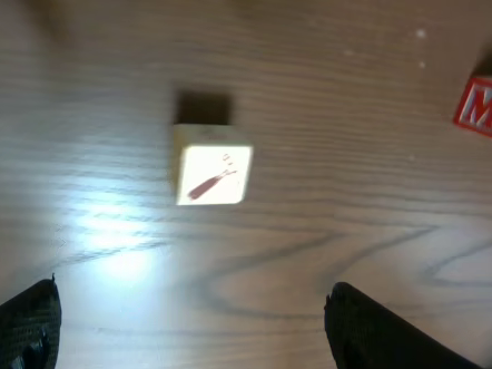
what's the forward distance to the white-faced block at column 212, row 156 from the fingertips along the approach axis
7.6 centimeters.

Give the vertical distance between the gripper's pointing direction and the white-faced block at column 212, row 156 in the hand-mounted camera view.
Up by 0.8 centimeters.

